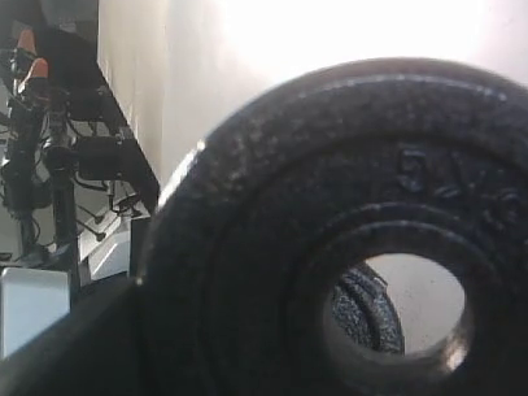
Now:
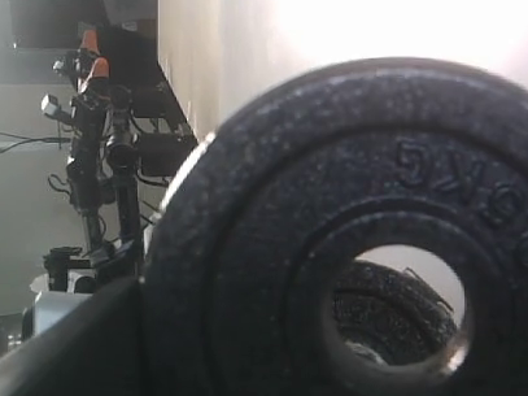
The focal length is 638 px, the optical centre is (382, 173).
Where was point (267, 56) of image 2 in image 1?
[215, 63]
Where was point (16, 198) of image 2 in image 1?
out of view
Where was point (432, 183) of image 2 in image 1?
moved
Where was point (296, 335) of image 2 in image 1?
moved
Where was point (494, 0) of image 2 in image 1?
[430, 16]
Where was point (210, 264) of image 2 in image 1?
moved
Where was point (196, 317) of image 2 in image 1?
moved
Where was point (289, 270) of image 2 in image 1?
moved
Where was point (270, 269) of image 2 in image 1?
moved
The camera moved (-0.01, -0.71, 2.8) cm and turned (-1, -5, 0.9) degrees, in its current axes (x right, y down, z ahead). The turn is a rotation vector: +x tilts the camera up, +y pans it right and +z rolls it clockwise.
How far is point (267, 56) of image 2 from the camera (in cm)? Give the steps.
Match in image 1: (215, 63)
Lens distortion: small
Corrected for the turn = (215, 63) rotated by (1, 5, -0.9) degrees = (271, 56)
Parallax in x = 271 − 267 = 4 px, too small to triangulate
Estimated depth ≈ 73.1 cm
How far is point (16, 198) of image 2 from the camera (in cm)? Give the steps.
Match in image 1: out of view, so can't triangulate
Estimated depth ≈ 300.0 cm
